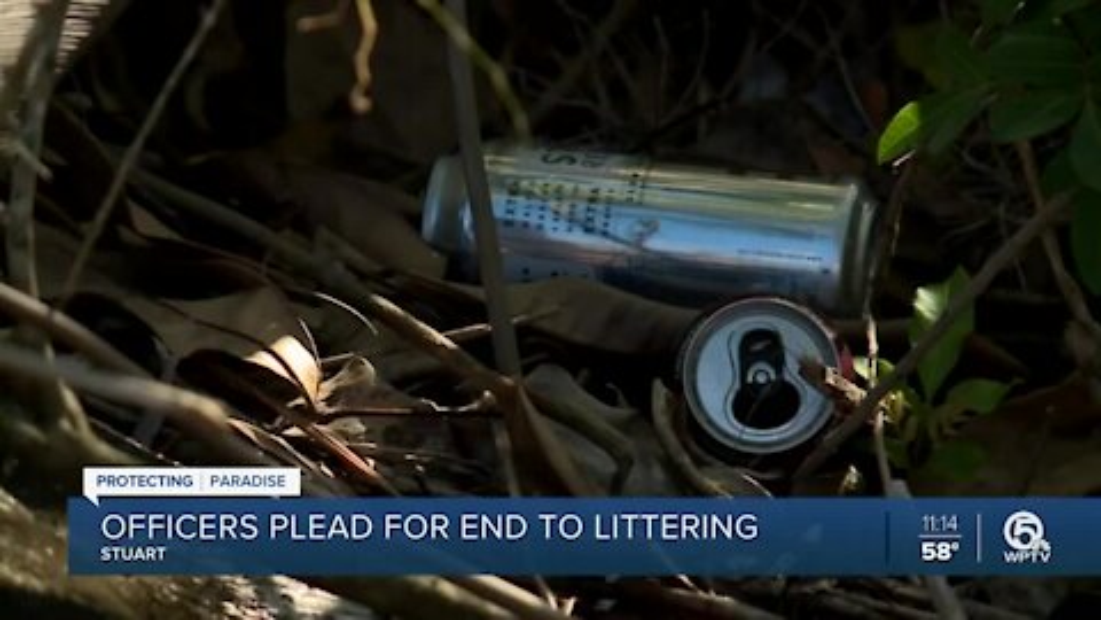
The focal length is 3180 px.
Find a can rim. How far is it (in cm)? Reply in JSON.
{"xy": [808, 391], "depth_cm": 108.9}
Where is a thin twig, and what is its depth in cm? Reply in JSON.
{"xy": [404, 327], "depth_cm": 103.6}
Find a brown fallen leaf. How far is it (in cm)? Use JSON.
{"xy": [590, 313], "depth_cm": 113.6}
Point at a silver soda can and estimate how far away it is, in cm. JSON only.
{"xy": [661, 226], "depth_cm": 116.3}
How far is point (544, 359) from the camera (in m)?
1.120
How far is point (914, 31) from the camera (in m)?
1.315
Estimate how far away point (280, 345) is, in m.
1.066
